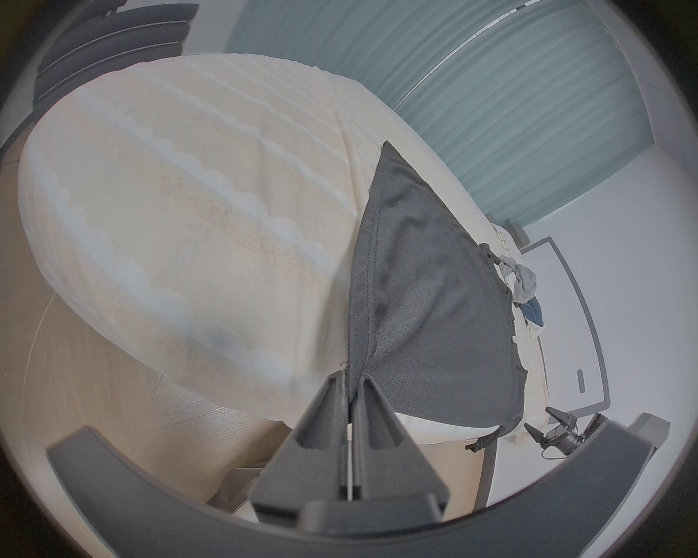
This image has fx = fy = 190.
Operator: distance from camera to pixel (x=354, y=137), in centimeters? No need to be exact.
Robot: It's roughly 28 cm from the lens.
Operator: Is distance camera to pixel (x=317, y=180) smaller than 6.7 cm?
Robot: No.
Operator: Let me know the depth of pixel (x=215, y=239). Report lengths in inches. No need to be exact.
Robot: Pixel (x=215, y=239) sits about 4 in away.
